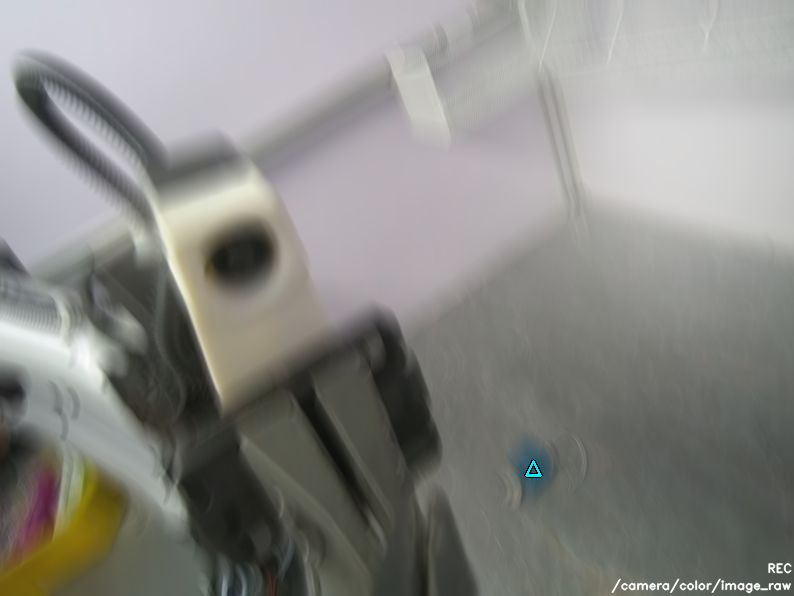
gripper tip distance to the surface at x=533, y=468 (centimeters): 39.7
